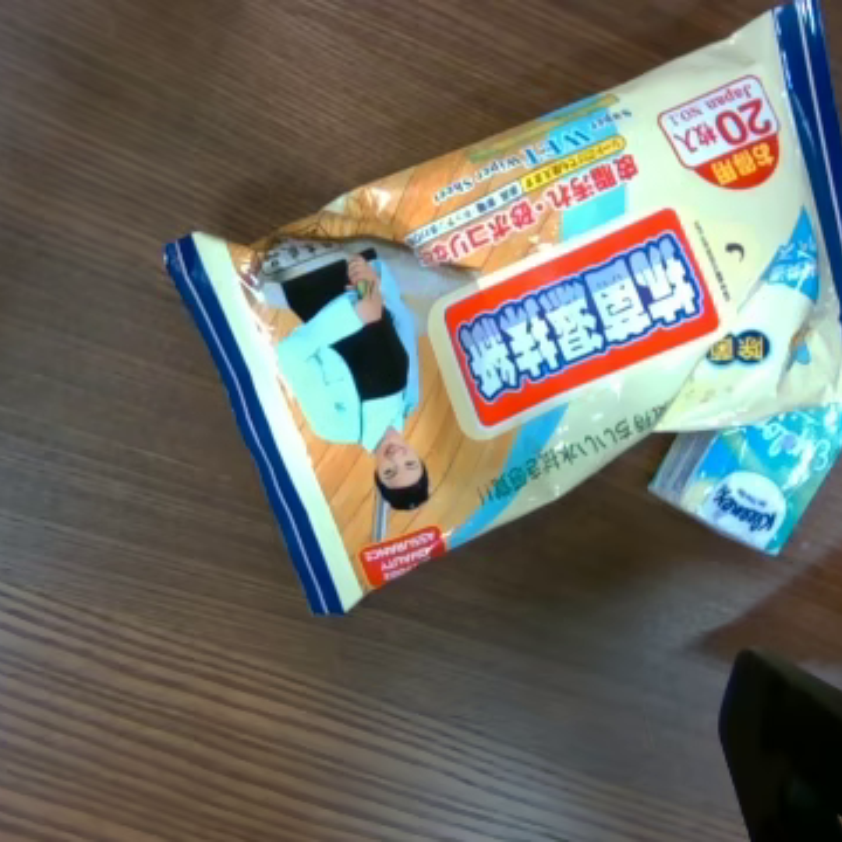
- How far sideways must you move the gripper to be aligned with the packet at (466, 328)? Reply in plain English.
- Roughly 4 centimeters right for the packet at (466, 328).
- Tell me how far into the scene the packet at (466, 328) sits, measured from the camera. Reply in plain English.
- 25 centimeters.
